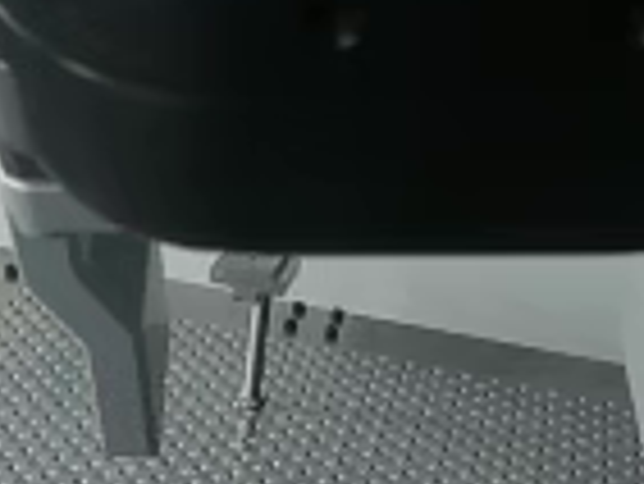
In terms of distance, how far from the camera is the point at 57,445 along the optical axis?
0.81 meters

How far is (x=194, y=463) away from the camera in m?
0.81

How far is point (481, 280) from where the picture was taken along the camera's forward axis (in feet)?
4.75

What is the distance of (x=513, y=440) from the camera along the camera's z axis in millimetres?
877

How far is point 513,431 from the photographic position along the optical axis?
2.917 feet

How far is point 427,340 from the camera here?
99.4 cm

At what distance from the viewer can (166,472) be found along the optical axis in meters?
0.79

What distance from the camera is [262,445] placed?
0.83 m
